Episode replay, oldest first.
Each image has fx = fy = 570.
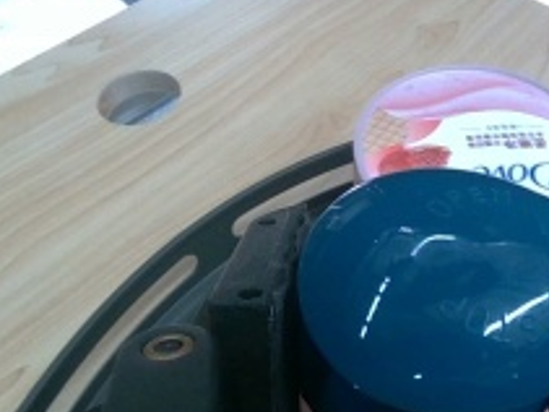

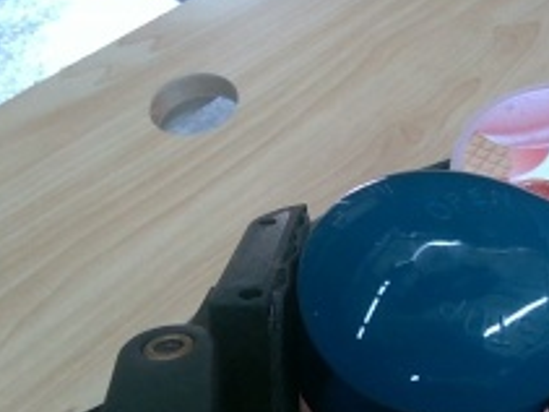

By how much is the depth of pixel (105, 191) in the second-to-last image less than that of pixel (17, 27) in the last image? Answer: 116.7 cm
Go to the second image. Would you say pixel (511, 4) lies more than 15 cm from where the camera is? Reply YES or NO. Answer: YES
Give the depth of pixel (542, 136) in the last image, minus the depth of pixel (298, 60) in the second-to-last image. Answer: -18.1 cm
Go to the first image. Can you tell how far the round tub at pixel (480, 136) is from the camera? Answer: approximately 21.5 cm
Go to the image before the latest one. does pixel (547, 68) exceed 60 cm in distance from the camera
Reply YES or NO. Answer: NO
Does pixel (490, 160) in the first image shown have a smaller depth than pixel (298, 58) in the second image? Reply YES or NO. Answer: YES
